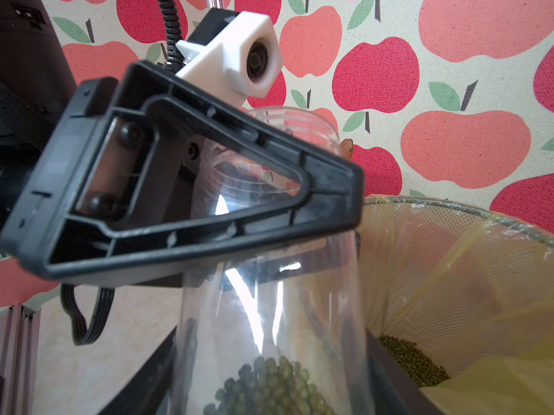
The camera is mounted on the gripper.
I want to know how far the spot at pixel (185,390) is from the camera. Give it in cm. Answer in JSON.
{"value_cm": 6.3}
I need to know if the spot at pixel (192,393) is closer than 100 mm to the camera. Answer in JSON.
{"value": true}
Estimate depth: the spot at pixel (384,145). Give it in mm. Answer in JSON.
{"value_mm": 544}
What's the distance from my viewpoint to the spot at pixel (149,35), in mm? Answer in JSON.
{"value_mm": 625}
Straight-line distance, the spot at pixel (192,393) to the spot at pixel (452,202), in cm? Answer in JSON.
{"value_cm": 32.8}
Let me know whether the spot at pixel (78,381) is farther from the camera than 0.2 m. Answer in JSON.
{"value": true}
